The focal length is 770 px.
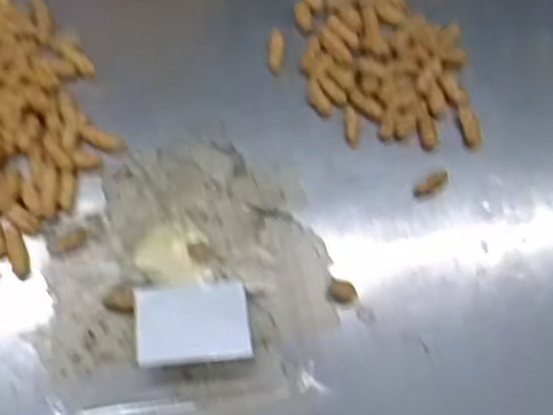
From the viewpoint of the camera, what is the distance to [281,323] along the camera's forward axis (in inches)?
22.51

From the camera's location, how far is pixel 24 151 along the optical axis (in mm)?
605

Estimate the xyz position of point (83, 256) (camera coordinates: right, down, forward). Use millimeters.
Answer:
(-147, 37, 581)

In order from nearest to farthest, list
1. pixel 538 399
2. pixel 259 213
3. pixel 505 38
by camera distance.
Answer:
pixel 538 399 → pixel 259 213 → pixel 505 38

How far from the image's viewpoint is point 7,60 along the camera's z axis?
0.64m

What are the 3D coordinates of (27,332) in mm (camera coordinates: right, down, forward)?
(-182, 91, 555)

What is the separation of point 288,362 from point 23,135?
0.28 meters

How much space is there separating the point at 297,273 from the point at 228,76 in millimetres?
196

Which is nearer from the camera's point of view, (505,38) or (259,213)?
(259,213)

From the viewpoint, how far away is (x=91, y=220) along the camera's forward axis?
1.964 ft

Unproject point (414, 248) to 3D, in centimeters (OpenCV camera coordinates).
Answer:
(10.7, 3.2, 60.3)

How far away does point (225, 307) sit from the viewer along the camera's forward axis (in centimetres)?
55.7

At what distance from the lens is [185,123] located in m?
0.65

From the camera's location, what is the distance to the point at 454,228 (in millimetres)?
612

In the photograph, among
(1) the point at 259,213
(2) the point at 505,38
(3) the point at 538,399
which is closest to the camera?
(3) the point at 538,399

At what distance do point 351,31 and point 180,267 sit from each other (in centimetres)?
26.1

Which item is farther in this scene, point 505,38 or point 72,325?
point 505,38

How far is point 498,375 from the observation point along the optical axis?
559mm

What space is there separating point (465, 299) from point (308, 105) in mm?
206

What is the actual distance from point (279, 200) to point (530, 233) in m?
0.20

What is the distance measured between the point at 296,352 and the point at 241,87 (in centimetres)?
24.0

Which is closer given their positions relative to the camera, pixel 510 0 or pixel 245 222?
pixel 245 222

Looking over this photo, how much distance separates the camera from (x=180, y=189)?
2.035ft
